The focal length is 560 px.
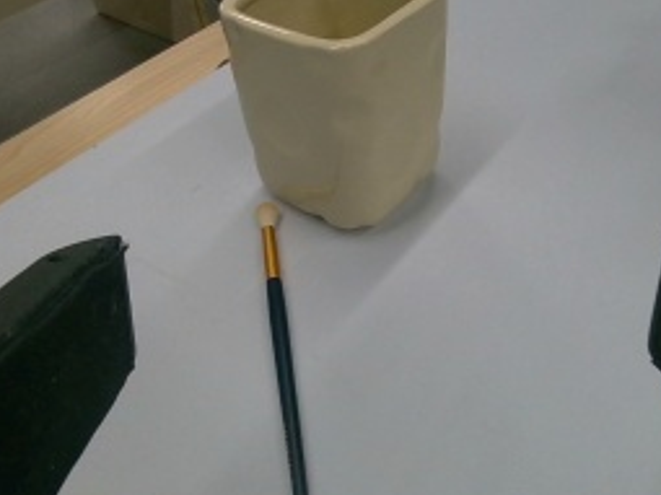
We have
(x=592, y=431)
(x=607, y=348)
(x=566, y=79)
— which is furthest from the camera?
(x=566, y=79)

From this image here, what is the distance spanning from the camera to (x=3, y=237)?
1.034 ft

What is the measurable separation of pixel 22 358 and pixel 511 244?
24.6 cm

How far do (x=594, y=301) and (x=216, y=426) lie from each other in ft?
0.560

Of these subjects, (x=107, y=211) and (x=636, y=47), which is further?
(x=636, y=47)

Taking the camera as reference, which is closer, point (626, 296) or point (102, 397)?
point (102, 397)

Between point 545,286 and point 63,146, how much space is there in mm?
337

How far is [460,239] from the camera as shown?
0.282 m

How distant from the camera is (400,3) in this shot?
26.3 centimetres

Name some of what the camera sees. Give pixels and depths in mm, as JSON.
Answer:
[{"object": "thin paintbrush", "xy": [283, 361], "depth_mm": 240}]

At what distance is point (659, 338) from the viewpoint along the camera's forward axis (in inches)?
3.19

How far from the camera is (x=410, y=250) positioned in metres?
0.281

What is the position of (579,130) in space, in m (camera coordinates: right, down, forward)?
(0.148, -0.069, 0.330)

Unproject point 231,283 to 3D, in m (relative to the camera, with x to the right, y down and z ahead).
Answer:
(-0.048, 0.018, 0.277)

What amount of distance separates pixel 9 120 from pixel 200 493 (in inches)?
64.22

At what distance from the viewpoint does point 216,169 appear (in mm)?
338

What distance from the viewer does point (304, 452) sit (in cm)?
21.8

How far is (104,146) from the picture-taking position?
0.363m
